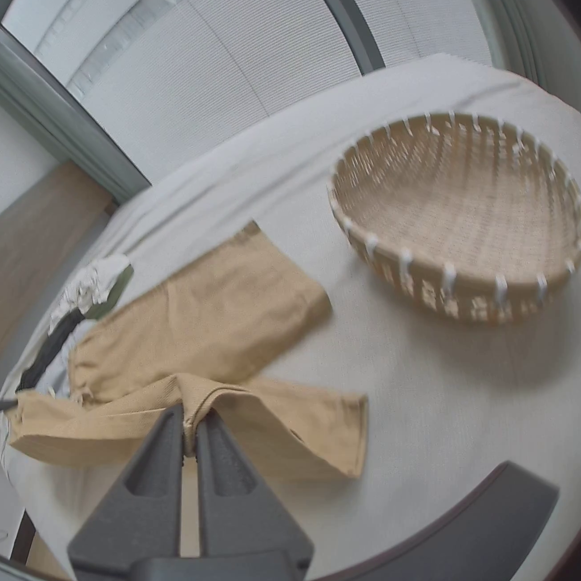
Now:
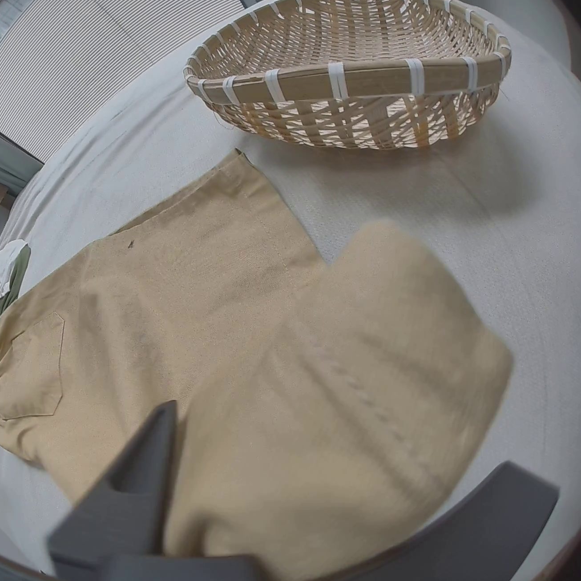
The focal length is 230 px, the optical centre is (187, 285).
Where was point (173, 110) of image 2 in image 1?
[296, 189]
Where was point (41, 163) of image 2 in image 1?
[148, 183]
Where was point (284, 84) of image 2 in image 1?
[411, 267]
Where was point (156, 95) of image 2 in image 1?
[277, 162]
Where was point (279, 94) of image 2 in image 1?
[405, 271]
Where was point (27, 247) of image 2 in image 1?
[131, 266]
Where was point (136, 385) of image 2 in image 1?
hidden
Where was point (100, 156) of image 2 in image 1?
[218, 209]
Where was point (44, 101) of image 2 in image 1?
[163, 129]
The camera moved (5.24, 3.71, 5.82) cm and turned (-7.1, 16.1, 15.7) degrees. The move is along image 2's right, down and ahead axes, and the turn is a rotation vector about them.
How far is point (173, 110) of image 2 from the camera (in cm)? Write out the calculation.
In image 1: (296, 189)
Lens distortion: too large to triangulate
Estimated depth ≈ 32.3 cm
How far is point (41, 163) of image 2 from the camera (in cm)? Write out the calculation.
In image 1: (148, 183)
Lens distortion: too large to triangulate
Estimated depth ≈ 109.0 cm
